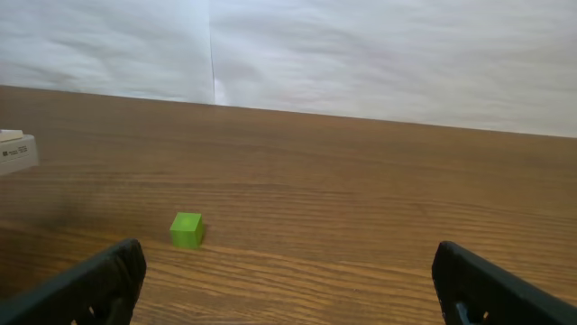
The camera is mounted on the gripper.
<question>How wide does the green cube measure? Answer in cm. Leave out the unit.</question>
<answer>3.3</answer>
